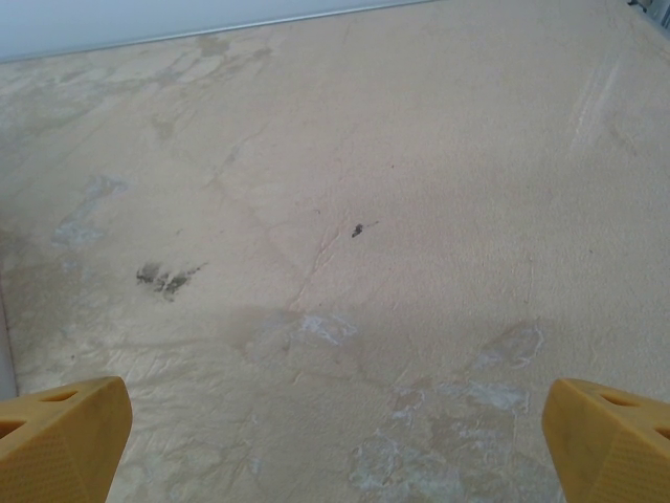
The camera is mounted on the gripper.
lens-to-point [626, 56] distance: 27.1 centimeters
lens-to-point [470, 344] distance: 16.1 centimeters
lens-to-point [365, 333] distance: 17.0 centimeters
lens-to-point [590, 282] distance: 17.2 centimeters
